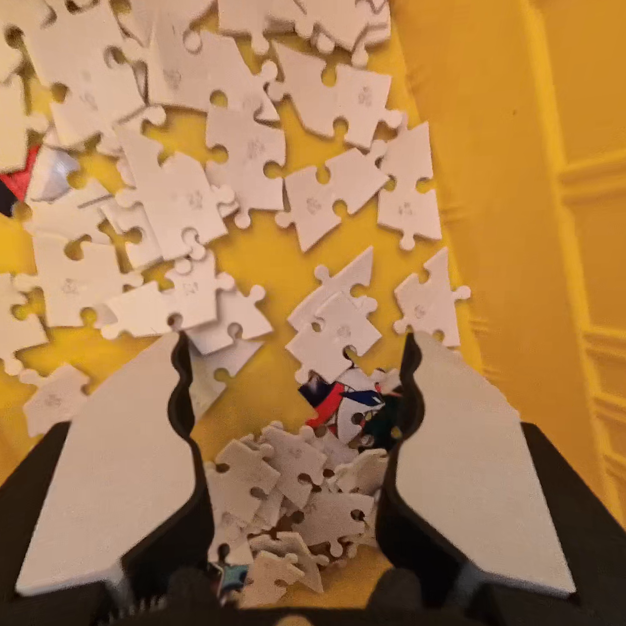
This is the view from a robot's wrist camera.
How far is the surface at <383, 437> from me, looking through this camera? Answer in centimetres. Answer in JSON.
Answer:
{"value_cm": 16.5}
For the surface at <483, 557> and the surface at <225, 561>, whose distance to the camera is larger? Answer in JSON.
Answer:
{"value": "surface at <225, 561>"}
Taking the surface at <137, 228> as the reference, how far behind it is the surface at <317, 531> in depth? Answer in centimetres. Answer in JSON.
Answer:
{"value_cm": 2.5}
closer to camera: the surface at <139, 502> or the surface at <7, 323>? Answer in JSON.
Answer:
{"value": "surface at <139, 502>"}
